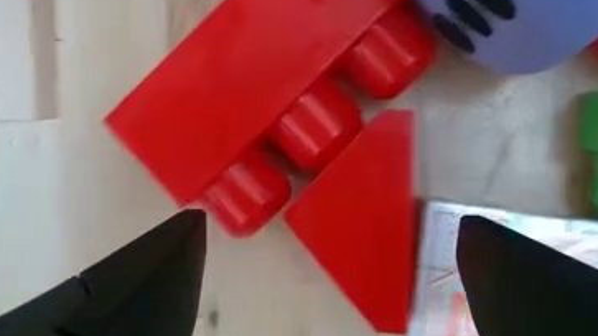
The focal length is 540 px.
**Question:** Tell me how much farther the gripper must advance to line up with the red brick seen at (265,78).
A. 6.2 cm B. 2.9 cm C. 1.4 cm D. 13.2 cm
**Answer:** A. 6.2 cm

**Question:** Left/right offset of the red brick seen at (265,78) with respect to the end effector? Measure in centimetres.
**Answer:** left: 1.6 cm

